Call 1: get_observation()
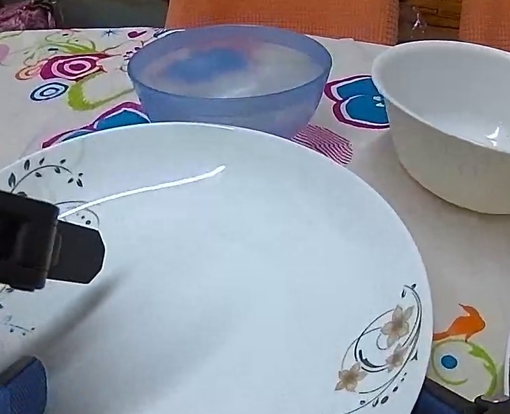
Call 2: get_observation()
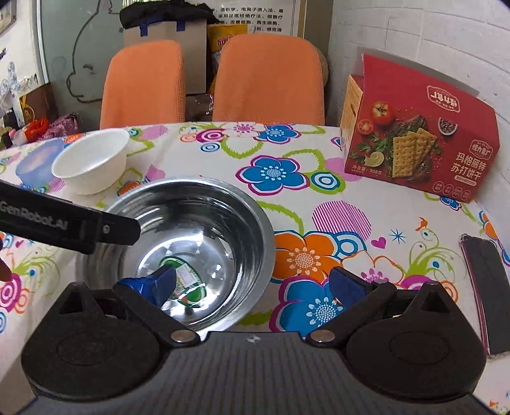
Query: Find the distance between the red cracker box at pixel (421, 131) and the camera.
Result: 22.1 cm
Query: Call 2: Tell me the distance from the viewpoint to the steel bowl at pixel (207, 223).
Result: 18.5 cm
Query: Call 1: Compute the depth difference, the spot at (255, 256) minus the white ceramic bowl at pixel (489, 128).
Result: -7.2 cm
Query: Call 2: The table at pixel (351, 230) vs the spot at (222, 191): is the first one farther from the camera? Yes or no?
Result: Yes
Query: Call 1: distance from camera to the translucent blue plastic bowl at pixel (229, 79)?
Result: 28.8 cm
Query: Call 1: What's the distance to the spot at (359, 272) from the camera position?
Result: 16.1 cm
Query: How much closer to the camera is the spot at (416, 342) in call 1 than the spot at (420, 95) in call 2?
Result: 8.3 cm
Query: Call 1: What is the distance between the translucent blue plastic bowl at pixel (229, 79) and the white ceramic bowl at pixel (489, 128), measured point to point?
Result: 14.7 cm
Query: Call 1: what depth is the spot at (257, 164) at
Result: 20.5 cm
